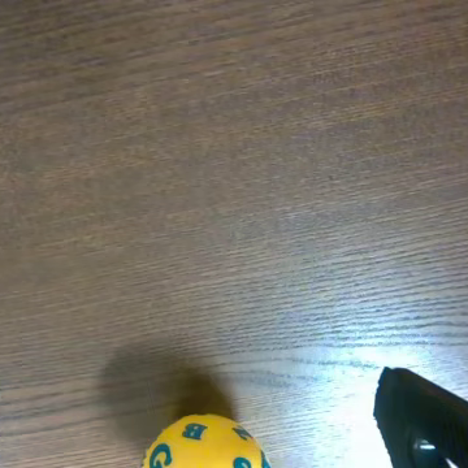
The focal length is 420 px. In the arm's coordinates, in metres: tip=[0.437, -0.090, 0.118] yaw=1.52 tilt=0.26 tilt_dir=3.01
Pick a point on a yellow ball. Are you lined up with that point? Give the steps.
Yellow ball: pixel (207, 442)
Spot straight below the gripper: (180, 258)
Offset right in the image ≈ 0.012 m
Offset up in the image ≈ -0.077 m
Image right, in the arm's axes = (cos(yaw), sin(yaw)) = (cos(1.52), sin(1.52)) = (0.051, 0.999)
Image up, in the arm's axes = (-sin(yaw), cos(yaw)) = (-0.999, 0.051)
Move = offset right * image right + offset up * image up = 0.012 * (0.051, 0.999) + (-0.077) * (-0.999, 0.051) = (0.078, 0.008) m
New position = tip + move = (0.437, -0.090) + (0.078, 0.008) = (0.515, -0.082) m
Distance to move = sqrt(0.078^2 + 0.008^2) = 0.078 m
Lined up (within 0.02 m)? 0.078 >= 0.02, so no
